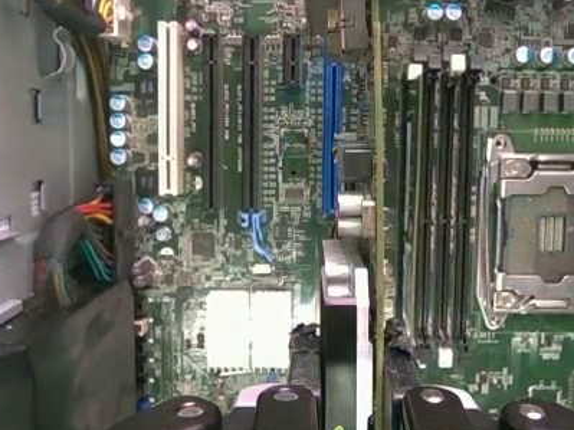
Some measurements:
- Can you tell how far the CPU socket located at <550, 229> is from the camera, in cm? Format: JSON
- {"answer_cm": 28.9}
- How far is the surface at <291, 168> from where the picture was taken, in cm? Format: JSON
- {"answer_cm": 29.5}
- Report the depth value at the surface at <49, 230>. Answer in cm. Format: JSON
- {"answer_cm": 24.3}
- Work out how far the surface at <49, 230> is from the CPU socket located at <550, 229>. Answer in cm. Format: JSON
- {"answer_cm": 24.1}
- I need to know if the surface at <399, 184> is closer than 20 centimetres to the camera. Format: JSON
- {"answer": false}
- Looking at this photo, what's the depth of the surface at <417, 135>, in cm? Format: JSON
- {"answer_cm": 28.4}
